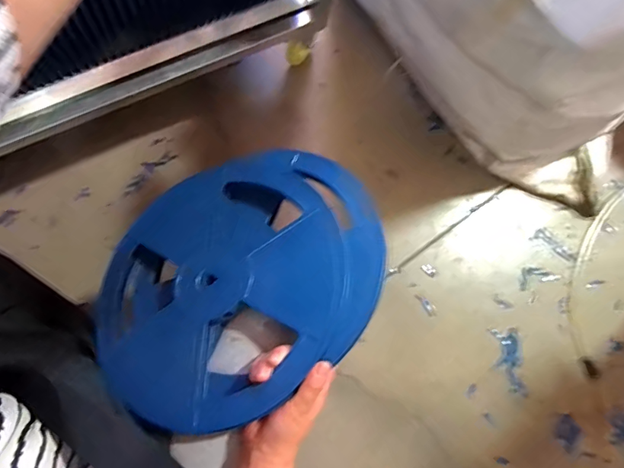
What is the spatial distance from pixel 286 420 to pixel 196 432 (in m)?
0.093

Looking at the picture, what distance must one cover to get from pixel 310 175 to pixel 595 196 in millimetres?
799

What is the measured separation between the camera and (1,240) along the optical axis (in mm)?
913

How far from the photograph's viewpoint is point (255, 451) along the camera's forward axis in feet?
1.499

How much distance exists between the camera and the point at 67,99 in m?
0.820

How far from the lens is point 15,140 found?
31.66 inches

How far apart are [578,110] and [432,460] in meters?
0.717

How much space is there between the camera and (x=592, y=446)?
938 millimetres

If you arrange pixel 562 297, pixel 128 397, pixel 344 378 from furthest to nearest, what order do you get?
1. pixel 562 297
2. pixel 344 378
3. pixel 128 397

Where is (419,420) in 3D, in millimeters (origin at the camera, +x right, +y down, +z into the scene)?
(214, 373, 925)

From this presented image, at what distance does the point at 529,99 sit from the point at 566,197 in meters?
0.313

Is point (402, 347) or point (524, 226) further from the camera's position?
point (524, 226)

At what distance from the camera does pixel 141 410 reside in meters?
0.485

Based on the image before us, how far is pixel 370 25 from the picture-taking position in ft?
3.444

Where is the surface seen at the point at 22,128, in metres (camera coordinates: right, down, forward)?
(-0.533, -0.195, 0.806)

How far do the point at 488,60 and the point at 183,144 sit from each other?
645 millimetres

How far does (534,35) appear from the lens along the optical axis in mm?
747

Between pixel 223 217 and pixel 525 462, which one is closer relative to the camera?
pixel 223 217

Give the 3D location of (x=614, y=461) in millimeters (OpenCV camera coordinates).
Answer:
(590, 446, 930)

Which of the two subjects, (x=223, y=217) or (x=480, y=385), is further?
(x=480, y=385)

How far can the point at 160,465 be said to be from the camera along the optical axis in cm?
33.7

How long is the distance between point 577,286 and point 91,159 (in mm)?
1098

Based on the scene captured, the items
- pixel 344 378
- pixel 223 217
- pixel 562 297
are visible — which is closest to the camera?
pixel 223 217
